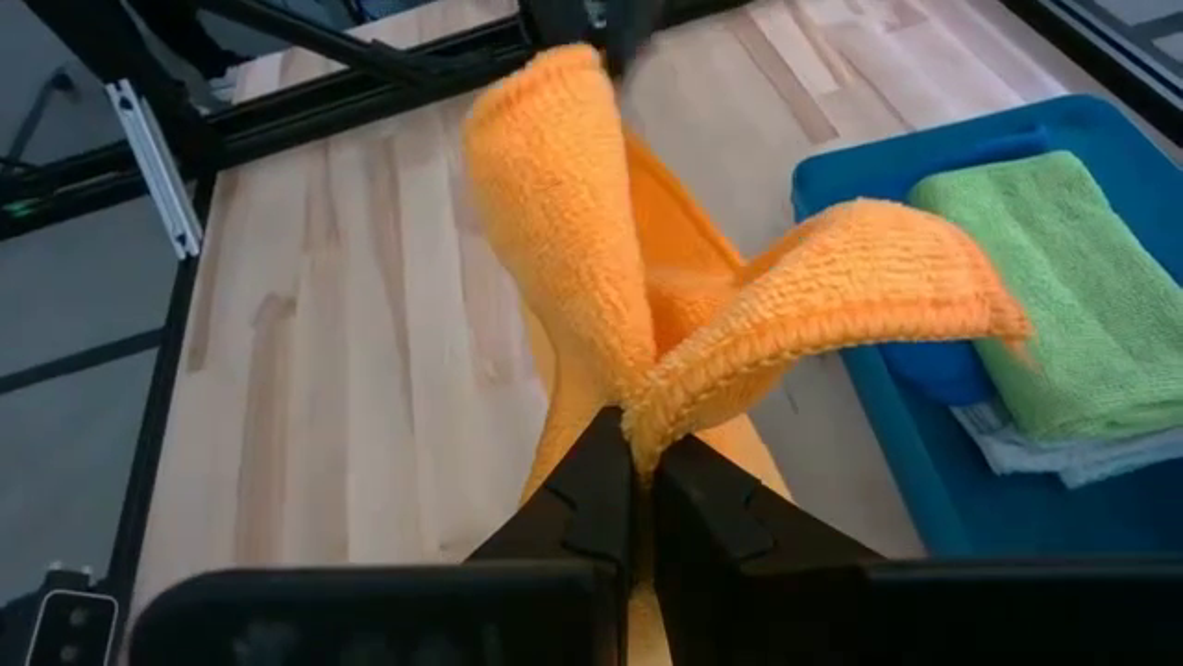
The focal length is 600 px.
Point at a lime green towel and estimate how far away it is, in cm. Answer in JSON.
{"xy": [1095, 387], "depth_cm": 26.3}
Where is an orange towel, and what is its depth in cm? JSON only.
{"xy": [679, 369], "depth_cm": 9.1}
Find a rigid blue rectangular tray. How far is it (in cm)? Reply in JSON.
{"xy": [984, 515], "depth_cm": 29.9}
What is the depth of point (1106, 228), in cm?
30.5
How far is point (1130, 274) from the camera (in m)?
0.289
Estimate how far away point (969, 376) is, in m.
0.320
